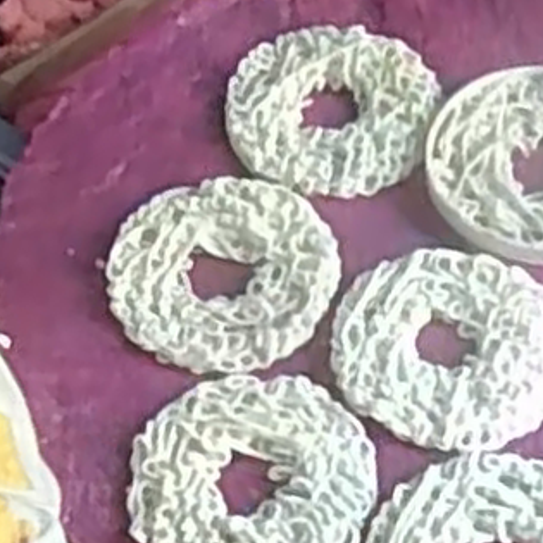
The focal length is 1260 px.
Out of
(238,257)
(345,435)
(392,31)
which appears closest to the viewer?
(345,435)

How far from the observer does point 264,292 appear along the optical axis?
1.479ft

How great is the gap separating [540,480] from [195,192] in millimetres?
166

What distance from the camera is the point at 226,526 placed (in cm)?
39.7

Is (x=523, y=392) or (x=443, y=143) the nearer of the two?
(x=523, y=392)

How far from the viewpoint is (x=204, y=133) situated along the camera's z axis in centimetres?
50.3

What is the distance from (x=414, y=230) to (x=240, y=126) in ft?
0.266

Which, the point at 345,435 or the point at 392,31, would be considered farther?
the point at 392,31

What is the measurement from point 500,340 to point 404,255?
0.050 meters

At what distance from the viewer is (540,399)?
42.1 cm

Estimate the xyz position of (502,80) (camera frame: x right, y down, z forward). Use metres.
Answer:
(0.089, -0.074, 0.494)

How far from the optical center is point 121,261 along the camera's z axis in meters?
0.460

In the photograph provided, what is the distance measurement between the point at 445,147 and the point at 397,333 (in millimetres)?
85

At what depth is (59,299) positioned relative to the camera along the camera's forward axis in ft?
1.498

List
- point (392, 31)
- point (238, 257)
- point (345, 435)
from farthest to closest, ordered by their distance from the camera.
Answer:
point (392, 31) > point (238, 257) > point (345, 435)

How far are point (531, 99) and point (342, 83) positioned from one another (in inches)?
2.91

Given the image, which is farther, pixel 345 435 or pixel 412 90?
pixel 412 90

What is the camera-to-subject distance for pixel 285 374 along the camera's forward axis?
0.430 m

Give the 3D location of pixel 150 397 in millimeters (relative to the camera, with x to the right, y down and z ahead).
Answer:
(-42, 44, 434)

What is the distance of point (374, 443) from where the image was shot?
42.0cm

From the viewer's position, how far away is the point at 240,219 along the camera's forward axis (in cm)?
46.9

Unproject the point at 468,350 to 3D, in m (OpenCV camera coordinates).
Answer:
(0.068, 0.028, 0.435)

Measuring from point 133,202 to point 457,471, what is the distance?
0.531 ft
